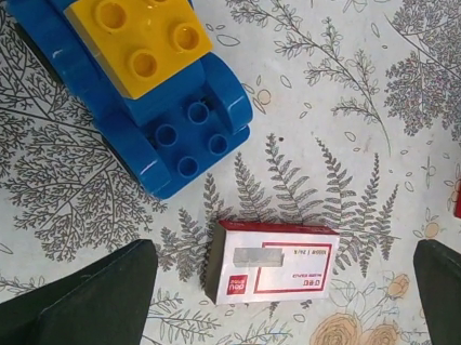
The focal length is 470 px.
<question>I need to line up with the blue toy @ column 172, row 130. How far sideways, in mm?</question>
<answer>Left by 47 mm.</answer>
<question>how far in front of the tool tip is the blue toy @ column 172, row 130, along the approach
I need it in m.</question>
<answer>0.055 m.</answer>
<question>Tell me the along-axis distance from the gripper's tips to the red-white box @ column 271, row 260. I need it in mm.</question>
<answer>39 mm.</answer>
